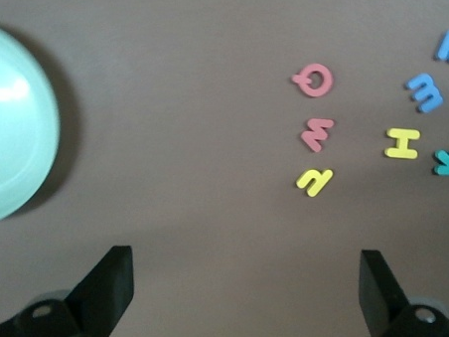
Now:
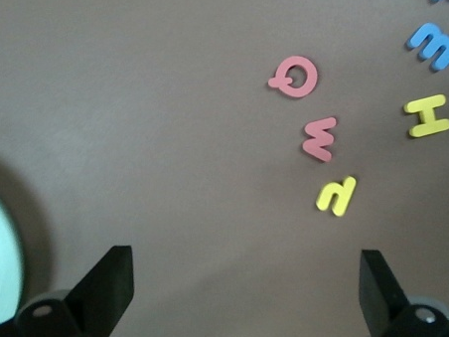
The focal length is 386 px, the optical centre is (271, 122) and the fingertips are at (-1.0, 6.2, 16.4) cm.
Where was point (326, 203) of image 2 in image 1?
[304, 184]
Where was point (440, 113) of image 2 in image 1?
[412, 145]
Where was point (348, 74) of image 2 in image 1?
[354, 91]
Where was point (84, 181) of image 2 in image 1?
[123, 105]
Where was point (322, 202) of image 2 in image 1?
[301, 182]
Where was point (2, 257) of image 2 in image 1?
[38, 139]
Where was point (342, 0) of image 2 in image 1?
[369, 34]
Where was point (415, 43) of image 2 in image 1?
[412, 85]
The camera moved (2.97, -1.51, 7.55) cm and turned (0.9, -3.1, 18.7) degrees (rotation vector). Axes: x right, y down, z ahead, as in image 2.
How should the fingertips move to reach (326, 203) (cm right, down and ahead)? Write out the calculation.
Same point in image 1: (304, 184)
Lens distortion: small
Corrected for the turn = (304, 184) rotated by (-0.9, 3.1, -18.7) degrees = (344, 173)
Parallax in y = 173 - 203 = -30 px
Pixels from centre = 173 - 122 = 51 px
Depth = (focal length · move down - pixels from centre · move ahead) / parallax = (386 · (-1.51) - 51 · 7.55) / (-30) = (-582.86 - 385.05) / (-30) = -967.91 / (-30) = 32.3 cm
Right of the camera = (x - centre x) · depth / focal length = (326 - 271) · 32.3 / 386 = 4.6 cm
Down from the camera = (y - centre y) · depth / focal length = (203 - 122) · 32.3 / 386 = 6.8 cm
From the fingertips = (right, down, depth) - fingertips = (4.6, 6.8, 32.3) - (-1.0, 6.2, 16.4) = (5.6, 0.6, 15.9) cm
Between the fingers? no
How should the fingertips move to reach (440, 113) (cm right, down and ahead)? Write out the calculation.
Same point in image 1: (412, 145)
Lens distortion: small, but the point shifts too little to triangulate reliably
Depth by eye ≈ 31.9 cm
Right of the camera = (x - centre x) · depth / focal length = (440 - 271) · 31.9 / 386 = 14.0 cm
Down from the camera = (y - centre y) · depth / focal length = (113 - 122) · 31.9 / 386 = -0.7 cm
From the fingertips = (right, down, depth) - fingertips = (14.0, -0.7, 31.9) - (-1.0, 6.2, 16.4) = (15.0, -6.9, 15.5) cm
Between the fingers? no
